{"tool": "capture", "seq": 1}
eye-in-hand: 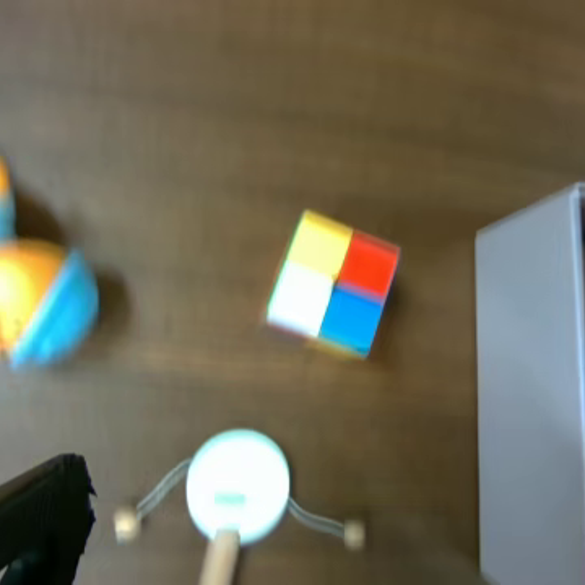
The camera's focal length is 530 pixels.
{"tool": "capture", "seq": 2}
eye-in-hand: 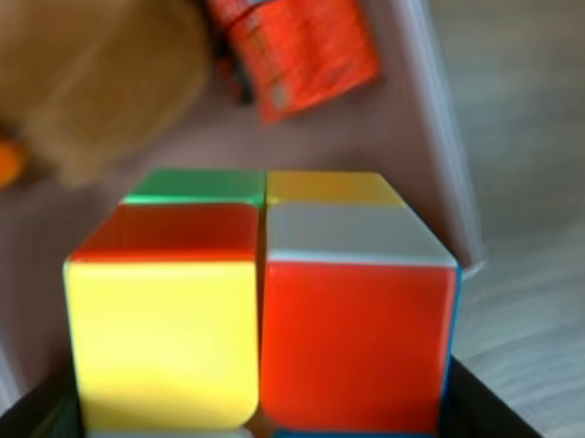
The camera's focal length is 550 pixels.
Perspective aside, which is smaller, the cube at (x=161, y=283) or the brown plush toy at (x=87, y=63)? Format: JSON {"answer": "cube"}
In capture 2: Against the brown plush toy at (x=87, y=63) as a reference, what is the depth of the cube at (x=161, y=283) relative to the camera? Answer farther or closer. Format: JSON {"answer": "closer"}
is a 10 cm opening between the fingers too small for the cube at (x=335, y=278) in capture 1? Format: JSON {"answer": false}
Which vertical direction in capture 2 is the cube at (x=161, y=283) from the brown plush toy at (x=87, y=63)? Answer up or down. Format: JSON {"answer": "down"}
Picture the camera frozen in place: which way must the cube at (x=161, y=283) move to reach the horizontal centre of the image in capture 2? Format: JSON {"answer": "right"}
